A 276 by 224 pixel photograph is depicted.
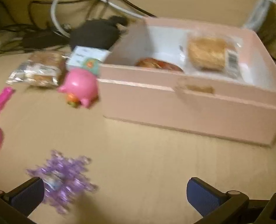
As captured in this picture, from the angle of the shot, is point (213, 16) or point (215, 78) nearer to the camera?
point (215, 78)

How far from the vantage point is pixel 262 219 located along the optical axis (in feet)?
0.21

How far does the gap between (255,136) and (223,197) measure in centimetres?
15.0

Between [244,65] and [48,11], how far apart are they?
0.45 m

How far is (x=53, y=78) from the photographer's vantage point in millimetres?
289

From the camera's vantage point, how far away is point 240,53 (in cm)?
34.4

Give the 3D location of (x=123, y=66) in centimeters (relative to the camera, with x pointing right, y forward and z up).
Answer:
(-1.3, 21.0, 4.4)

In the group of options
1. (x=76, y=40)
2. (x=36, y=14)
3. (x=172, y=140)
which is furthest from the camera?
(x=36, y=14)

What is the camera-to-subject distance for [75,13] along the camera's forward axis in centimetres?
45.2

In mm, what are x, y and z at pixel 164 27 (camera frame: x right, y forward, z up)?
(48, 357, 146)

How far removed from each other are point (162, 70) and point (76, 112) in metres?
0.13

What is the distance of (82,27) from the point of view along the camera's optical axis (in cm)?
34.4

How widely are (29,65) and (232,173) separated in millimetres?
299

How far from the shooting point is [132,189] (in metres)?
0.19

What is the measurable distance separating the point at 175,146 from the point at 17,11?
20.72 inches

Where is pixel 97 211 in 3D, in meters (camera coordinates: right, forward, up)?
(-0.033, 0.168, -0.083)

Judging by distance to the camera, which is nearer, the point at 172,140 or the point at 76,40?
the point at 172,140

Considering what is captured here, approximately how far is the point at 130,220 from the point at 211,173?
0.09 meters

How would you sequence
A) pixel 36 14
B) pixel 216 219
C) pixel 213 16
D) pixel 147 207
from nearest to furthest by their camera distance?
pixel 216 219 → pixel 147 207 → pixel 213 16 → pixel 36 14

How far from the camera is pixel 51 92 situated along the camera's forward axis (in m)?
0.30

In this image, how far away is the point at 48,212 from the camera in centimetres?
16.3

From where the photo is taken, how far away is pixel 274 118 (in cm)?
19.1

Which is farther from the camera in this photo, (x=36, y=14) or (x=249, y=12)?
(x=36, y=14)
